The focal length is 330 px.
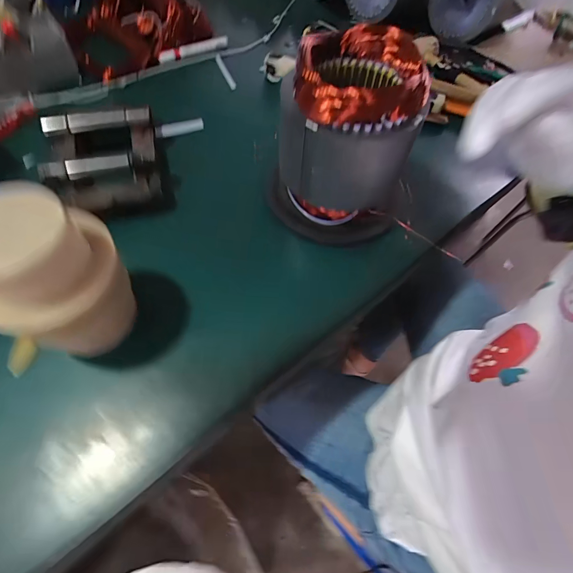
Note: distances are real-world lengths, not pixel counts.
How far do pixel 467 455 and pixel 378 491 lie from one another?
0.830 feet

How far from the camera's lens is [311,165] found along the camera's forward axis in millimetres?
378

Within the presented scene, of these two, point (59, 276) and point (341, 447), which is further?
point (341, 447)

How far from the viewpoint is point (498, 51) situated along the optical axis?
81.6cm

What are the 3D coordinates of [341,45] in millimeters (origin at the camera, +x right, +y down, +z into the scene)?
(61, -266, 368)

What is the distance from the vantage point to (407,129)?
336 millimetres

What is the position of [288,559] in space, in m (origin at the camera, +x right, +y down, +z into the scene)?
(0.005, 0.713, 0.870)

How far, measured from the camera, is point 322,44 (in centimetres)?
35.6

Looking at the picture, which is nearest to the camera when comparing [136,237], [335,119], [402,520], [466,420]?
[466,420]

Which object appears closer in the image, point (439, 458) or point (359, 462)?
point (439, 458)

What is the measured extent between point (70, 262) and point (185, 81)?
0.522 m

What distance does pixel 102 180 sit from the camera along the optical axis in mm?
431

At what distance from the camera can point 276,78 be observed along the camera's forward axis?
651mm

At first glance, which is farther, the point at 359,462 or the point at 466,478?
the point at 359,462

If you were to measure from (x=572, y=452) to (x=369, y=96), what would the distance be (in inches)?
11.67

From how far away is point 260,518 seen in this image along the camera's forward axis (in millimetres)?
926

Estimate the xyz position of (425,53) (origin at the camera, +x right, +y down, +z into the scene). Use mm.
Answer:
(276, -464, 663)

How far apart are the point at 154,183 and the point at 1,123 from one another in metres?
0.322

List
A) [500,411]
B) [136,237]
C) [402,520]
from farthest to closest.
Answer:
[136,237], [402,520], [500,411]

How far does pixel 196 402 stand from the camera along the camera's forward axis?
32.7 centimetres

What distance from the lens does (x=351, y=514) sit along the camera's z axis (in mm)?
473

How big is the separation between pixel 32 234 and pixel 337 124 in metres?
0.272

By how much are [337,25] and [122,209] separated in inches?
30.74
